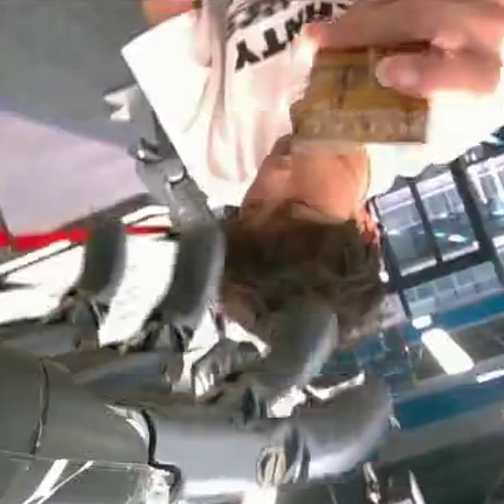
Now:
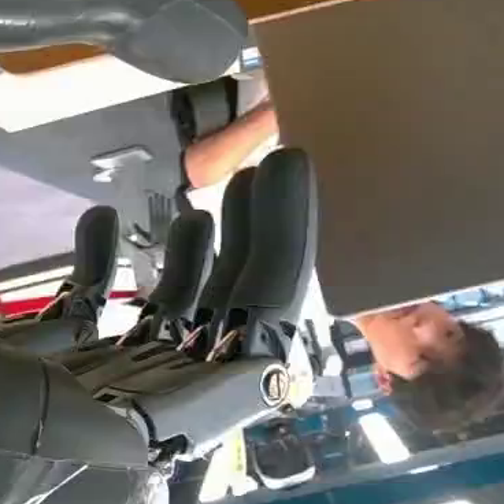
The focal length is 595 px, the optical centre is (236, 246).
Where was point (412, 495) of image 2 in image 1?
[481, 401]
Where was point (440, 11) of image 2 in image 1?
out of view
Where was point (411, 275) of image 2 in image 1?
out of view
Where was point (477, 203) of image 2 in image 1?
out of view
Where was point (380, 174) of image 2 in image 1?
out of view
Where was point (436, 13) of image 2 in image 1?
out of view
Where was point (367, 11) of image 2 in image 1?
out of view
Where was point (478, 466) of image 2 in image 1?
out of view
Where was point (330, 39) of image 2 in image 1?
out of view
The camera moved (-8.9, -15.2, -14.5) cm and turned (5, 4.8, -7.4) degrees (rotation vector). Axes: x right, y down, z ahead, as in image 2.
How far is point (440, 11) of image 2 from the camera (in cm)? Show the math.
Match in image 1: out of view, so can't triangulate
Depth ≈ 32.6 cm
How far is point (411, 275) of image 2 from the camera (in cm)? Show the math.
Match in image 1: out of view, so can't triangulate
Depth ≈ 28.9 cm
